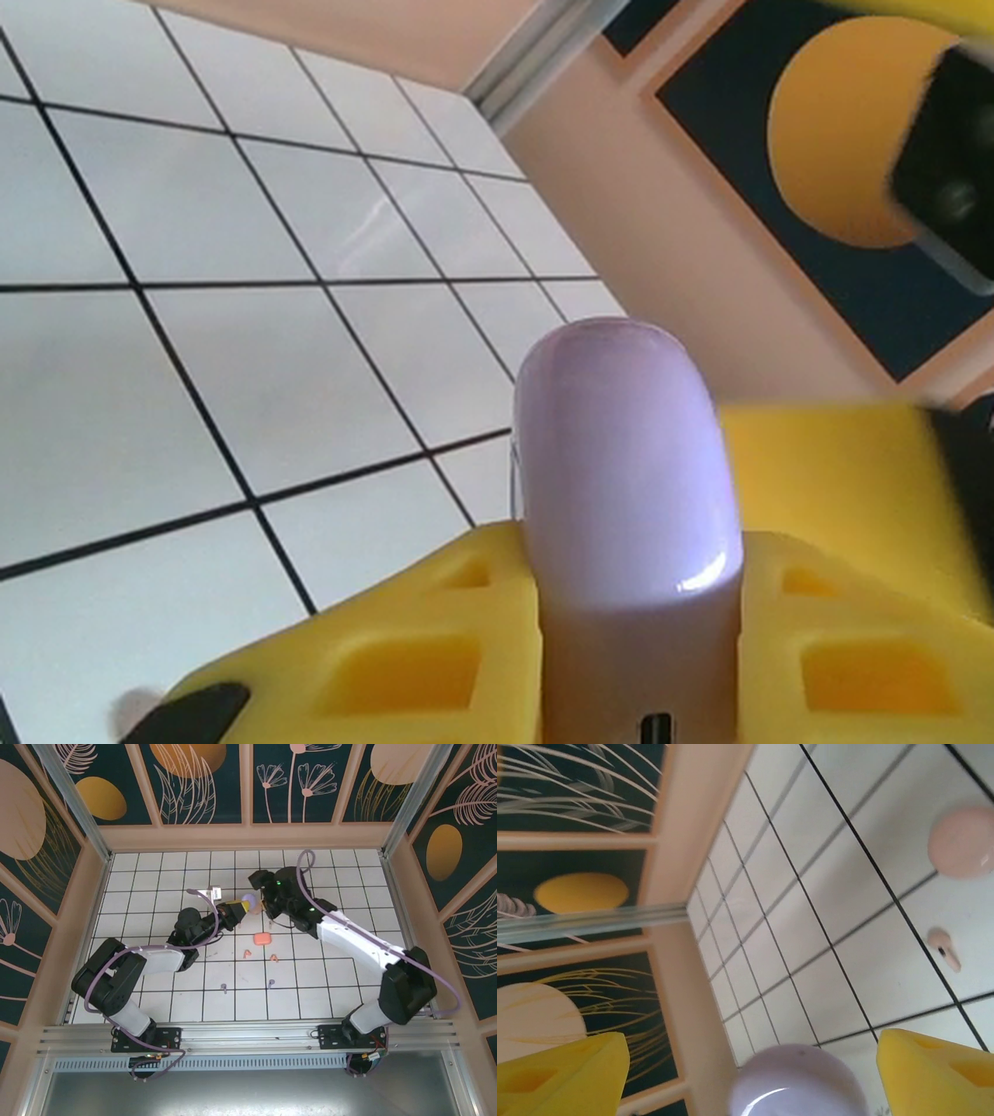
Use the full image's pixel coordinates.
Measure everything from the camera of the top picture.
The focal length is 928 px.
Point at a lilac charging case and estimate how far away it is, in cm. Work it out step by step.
Position in the image: (627, 545)
Edges: (534, 572), (742, 548)
Apparent size = sqrt((742 - 534)^2 + (572 - 548)^2) = 209 px
True size: about 1.8 cm
Distance = focal length * true size / apparent size = 928 * 1.8 / 209 = 8.0 cm
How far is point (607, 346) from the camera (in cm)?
9.1
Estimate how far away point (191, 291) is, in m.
0.379
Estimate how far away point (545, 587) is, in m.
0.077
